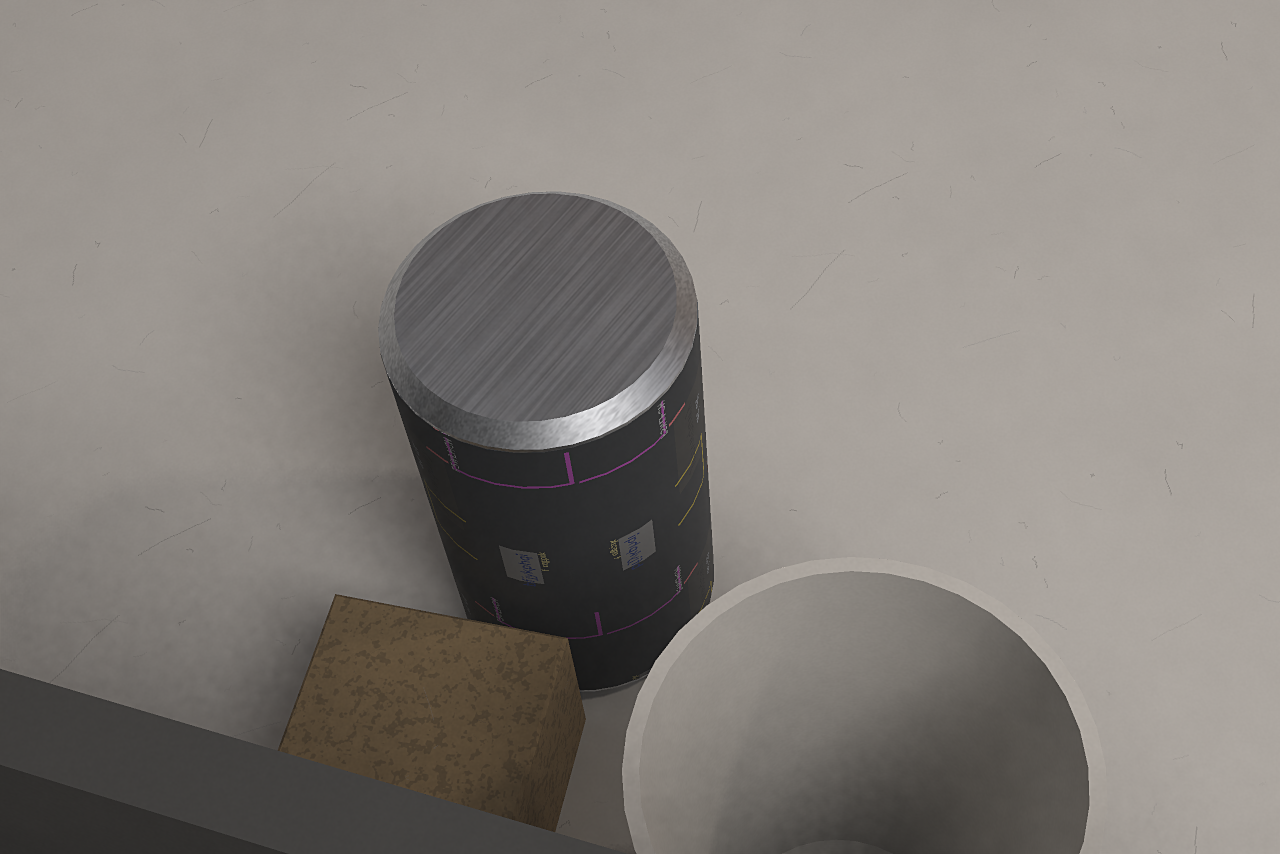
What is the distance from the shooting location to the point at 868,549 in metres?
0.456

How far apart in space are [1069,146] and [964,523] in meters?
0.137

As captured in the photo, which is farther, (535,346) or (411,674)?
(411,674)

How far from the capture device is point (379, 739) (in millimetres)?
384

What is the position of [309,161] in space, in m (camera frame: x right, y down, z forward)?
(-0.103, -0.083, 0.543)

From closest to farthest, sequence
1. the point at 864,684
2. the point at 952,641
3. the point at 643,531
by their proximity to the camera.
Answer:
the point at 952,641, the point at 864,684, the point at 643,531

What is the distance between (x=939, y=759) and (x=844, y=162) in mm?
223

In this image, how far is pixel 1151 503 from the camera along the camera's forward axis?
458 mm

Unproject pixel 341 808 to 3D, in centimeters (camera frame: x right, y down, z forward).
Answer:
(-3.3, 4.3, 19.4)

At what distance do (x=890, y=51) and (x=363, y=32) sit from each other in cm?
17.2

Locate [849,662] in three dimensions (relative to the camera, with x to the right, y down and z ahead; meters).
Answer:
(0.042, 0.047, 0.349)

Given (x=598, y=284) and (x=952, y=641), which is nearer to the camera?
(x=952, y=641)

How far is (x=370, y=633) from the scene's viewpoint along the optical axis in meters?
0.399

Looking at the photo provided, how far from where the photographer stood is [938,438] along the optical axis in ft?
1.552

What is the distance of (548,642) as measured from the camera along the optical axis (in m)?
0.394

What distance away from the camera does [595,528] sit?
1.208 ft

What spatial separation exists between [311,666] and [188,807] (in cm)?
20.2

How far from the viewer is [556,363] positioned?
345 mm

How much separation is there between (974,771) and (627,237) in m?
0.131

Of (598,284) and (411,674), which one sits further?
(411,674)

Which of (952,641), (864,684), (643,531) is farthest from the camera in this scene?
(643,531)

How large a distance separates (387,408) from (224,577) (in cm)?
6.6

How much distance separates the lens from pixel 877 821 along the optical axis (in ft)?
1.309
